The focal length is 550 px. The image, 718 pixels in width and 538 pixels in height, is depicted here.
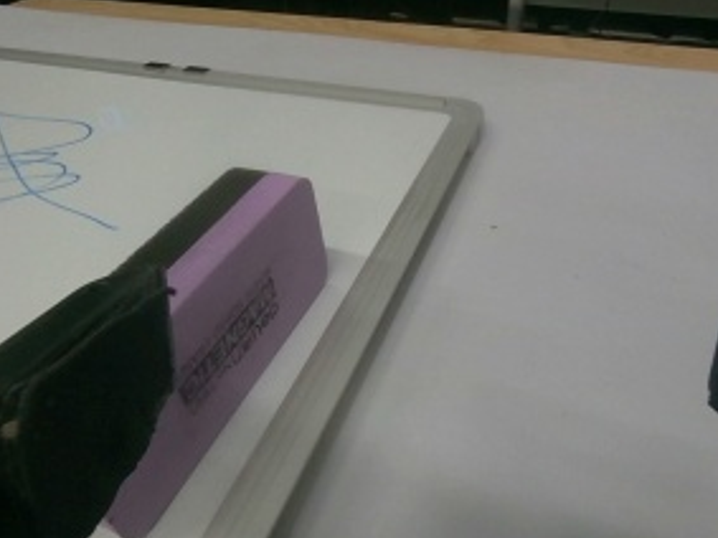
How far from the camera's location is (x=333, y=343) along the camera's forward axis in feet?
0.640

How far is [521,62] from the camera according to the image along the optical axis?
370 millimetres

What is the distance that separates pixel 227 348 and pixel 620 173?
21.1cm

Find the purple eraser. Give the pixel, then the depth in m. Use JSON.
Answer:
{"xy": [239, 295], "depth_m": 0.166}

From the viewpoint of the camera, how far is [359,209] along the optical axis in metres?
0.254

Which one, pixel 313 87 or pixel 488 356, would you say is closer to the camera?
pixel 488 356

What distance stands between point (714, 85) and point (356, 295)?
278 millimetres

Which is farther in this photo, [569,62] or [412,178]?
[569,62]

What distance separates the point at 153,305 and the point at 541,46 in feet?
1.432

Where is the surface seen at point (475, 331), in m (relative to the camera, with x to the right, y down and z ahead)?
(0.044, 0.023, 0.206)

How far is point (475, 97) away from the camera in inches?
13.24

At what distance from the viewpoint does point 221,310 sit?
0.526 ft

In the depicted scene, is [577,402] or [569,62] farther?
[569,62]

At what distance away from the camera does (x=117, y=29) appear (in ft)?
1.604

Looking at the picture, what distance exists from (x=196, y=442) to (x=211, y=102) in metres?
0.240

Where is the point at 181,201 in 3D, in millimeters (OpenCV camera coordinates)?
(-85, -33, 269)

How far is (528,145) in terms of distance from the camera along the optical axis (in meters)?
0.292

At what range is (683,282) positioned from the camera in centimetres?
21.4
